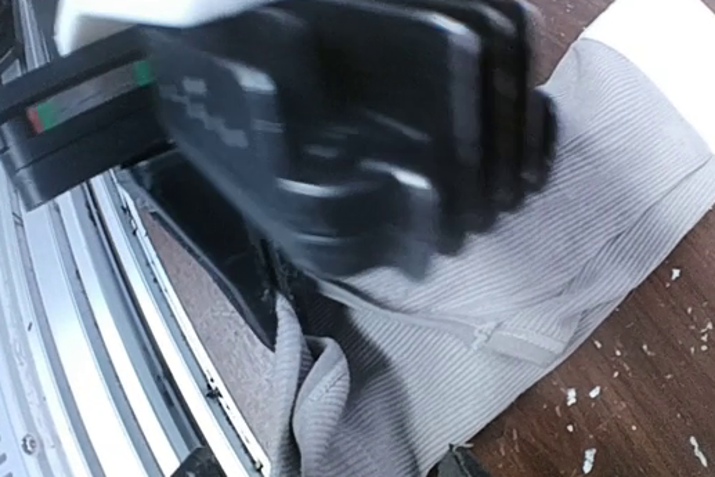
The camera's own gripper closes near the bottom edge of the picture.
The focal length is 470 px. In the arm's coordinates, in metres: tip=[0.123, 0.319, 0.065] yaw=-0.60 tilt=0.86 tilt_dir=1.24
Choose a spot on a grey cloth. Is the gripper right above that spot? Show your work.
Grey cloth: pixel (401, 367)
Where the gripper would land: (367, 454)
Error right in the picture ≈ 0.009 m
Error up in the picture ≈ 0.027 m
Picture right, in the arm's axes = (cos(yaw), sin(yaw)) = (cos(-0.60), sin(-0.60)) = (0.825, -0.565)
Picture up, in the arm's axes = (-sin(yaw), cos(yaw)) = (0.565, 0.825)
Move = error right × picture right + error up × picture up = 0.009 × (0.825, -0.565) + 0.027 × (0.565, 0.825) = (0.023, 0.017) m
New position = tip + move = (0.123, 0.319) + (0.023, 0.017) = (0.146, 0.336) m
Distance to move = √(0.023² + 0.017²) = 0.029 m
Lined up (within 0.02 m)? 0.029 ≥ 0.02, so no
